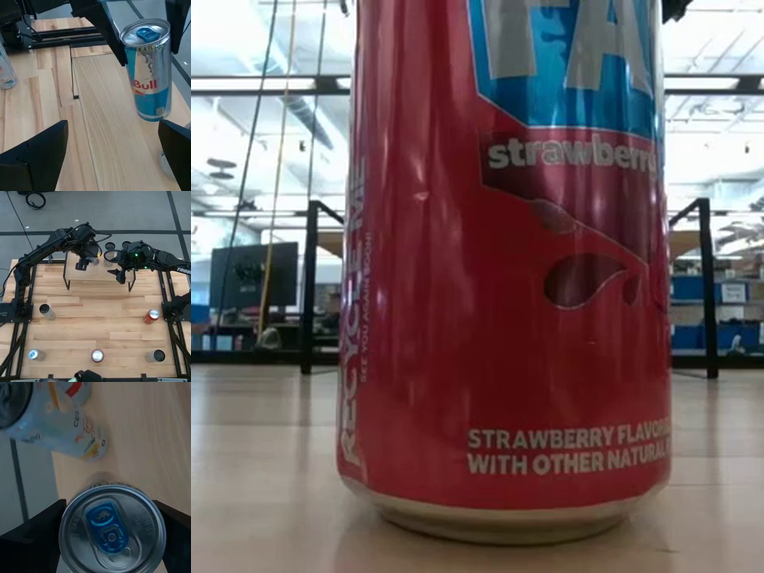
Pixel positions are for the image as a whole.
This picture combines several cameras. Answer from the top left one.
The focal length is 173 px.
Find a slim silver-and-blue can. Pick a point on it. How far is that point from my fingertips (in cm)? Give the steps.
Where the fingertips would meet: pixel (115, 125), depth ≈ 10.9 cm
Slim silver-and-blue can: pixel (148, 71), depth ≈ 18.8 cm
Forward = object depth - fingertip depth = 18.8 - 10.9 = 7.9 cm
Right of the fingertips ≈ 4.4 cm
Down from the fingertips ≈ -4.5 cm
Total distance = √(forward² + right² + down²) = √(7.9² + 4.4² + (-4.5)²) = 10.1 cm
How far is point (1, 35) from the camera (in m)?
0.58
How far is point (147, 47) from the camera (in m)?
0.17
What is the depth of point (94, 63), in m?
0.37
